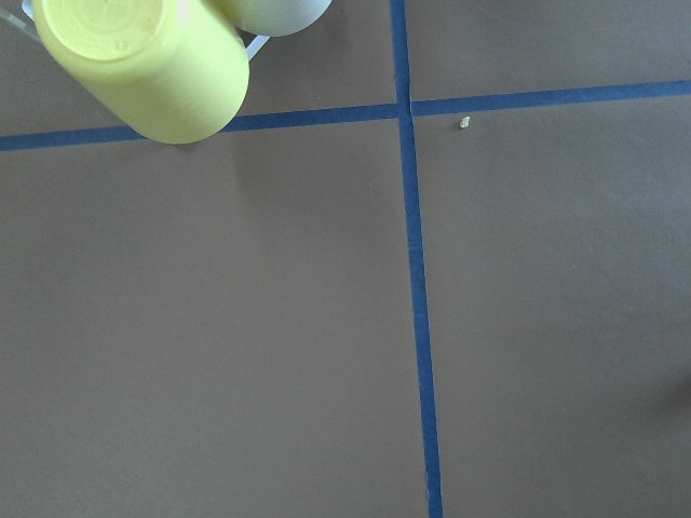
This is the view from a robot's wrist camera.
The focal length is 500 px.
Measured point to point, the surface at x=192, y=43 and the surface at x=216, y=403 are twenty-four centimetres apart.
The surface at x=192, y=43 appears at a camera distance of nineteen centimetres.
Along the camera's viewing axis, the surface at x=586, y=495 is thirty-five centimetres out.
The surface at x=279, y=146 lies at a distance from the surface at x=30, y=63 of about eighteen centimetres.
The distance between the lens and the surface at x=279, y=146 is thirty-four centimetres.
